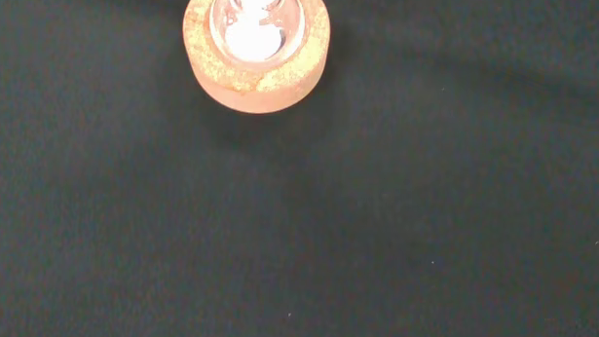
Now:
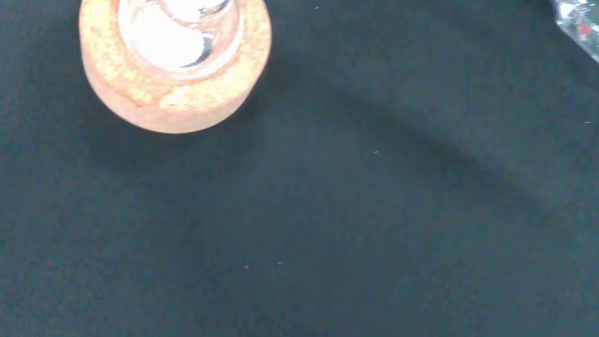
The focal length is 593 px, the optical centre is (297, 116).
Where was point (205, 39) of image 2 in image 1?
[281, 31]
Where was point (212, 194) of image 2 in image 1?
[316, 152]
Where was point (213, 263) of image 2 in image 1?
[331, 204]
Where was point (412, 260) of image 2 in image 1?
[498, 168]
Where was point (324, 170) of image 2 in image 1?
[403, 113]
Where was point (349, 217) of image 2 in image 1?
[433, 146]
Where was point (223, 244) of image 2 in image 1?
[335, 189]
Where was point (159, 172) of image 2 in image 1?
[271, 146]
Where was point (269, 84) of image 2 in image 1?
[339, 57]
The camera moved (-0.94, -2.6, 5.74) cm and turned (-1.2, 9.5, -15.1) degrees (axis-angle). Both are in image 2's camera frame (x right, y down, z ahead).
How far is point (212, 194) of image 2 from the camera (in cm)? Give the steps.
Same point in image 1: (316, 152)
Lens distortion: small
Without the rotation = (316, 152) rotated by (1.2, -9.5, 15.1) degrees = (210, 131)
Disparity in y = 131 - 194 = -63 px
Pixels from centre = 131 - 116 = 15 px
Depth = (focal length * move down - pixels from centre * move ahead) / disparity = (593 * (-2.6) - 15 * 5.74) / (-63) = (-1541.8 - 86.1) / (-63) = -1627.9 / (-63) = 25.8 cm
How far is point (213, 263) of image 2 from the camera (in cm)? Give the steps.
Same point in image 1: (331, 204)
Lens distortion: small
Without the rotation = (331, 204) rotated by (1.2, -9.5, 15.1) degrees = (211, 185)
Disparity in y = 185 - 263 = -78 px
Pixels from centre = 185 - 116 = 69 px
Depth = (focal length * move down - pixels from centre * move ahead) / disparity = (593 * (-2.6) - 69 * 5.74) / (-78) = (-1541.8 - 396.06) / (-78) = -1937.86 / (-78) = 24.8 cm
